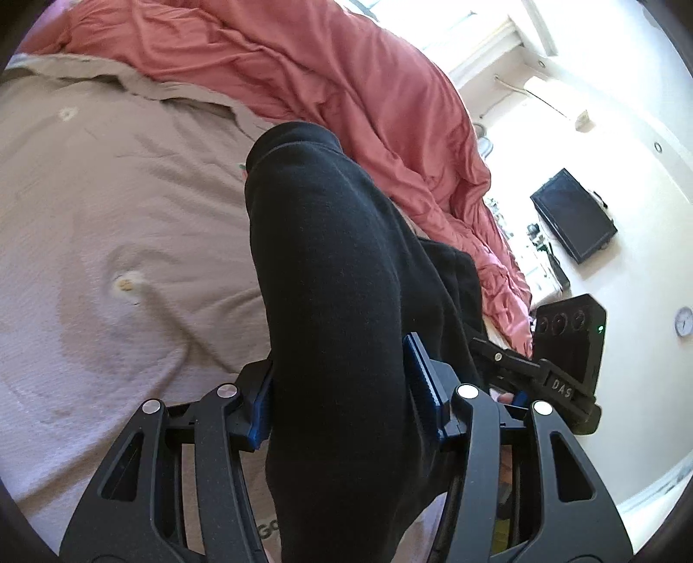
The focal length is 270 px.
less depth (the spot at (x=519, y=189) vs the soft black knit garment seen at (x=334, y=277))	soft black knit garment seen at (x=334, y=277)
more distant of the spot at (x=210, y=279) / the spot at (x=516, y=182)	spot at (x=516, y=182)
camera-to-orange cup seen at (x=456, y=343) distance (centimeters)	Orange cup not visible.
